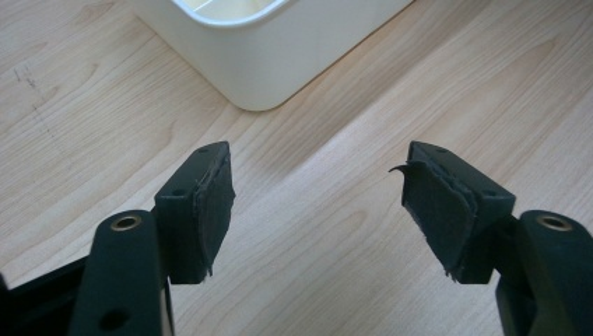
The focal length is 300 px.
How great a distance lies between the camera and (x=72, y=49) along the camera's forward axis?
0.251 meters

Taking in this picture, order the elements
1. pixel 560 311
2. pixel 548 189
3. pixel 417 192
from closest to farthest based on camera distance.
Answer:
1. pixel 560 311
2. pixel 417 192
3. pixel 548 189

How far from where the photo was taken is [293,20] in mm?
152

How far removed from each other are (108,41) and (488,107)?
0.967 feet

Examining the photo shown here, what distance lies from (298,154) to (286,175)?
0.053 feet

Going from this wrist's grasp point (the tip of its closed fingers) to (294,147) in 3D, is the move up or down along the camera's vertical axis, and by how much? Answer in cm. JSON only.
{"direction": "up", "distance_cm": 2.0}

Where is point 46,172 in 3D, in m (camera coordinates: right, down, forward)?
(-0.165, 0.003, 0.199)

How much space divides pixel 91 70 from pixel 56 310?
23.5cm

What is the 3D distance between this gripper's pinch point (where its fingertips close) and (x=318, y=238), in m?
0.061

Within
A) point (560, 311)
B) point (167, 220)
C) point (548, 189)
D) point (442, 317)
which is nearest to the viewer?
point (560, 311)

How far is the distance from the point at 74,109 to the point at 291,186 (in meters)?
0.174

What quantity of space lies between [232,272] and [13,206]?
0.151 metres

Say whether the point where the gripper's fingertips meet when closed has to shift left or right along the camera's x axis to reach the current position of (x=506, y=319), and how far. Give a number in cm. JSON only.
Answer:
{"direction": "right", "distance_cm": 3.7}

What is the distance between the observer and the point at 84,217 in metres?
0.183

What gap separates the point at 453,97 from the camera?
7.88 inches

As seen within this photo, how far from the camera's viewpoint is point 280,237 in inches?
6.62

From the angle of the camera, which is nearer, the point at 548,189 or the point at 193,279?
the point at 193,279

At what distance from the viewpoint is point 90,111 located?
0.219m

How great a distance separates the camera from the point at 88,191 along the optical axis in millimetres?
191

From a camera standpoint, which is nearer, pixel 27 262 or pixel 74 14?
pixel 27 262

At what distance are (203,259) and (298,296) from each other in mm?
89

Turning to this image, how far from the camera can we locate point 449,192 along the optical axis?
0.081 m

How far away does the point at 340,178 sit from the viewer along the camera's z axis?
0.181m

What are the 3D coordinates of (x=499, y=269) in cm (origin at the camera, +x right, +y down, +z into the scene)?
(4.9, 2.4, 7.3)

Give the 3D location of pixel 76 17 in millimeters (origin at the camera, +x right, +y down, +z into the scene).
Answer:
(-196, -134, 268)

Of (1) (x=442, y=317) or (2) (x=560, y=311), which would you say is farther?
(1) (x=442, y=317)

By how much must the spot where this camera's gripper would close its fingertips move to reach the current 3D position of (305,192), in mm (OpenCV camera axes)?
(-4, 7, 65)
